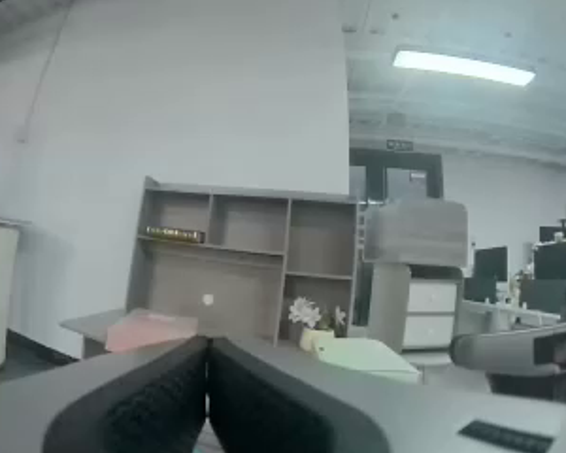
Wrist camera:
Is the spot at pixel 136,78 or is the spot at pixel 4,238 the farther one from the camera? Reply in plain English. Between the spot at pixel 136,78 and the spot at pixel 4,238, the one lying at greater depth is the spot at pixel 136,78.
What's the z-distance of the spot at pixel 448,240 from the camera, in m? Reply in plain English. Measured from the camera, the spot at pixel 448,240 is 1.32 m away.
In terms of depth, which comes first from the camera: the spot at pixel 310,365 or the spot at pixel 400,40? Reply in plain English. Between the spot at pixel 310,365 and the spot at pixel 400,40, the one closer to the camera is the spot at pixel 310,365.
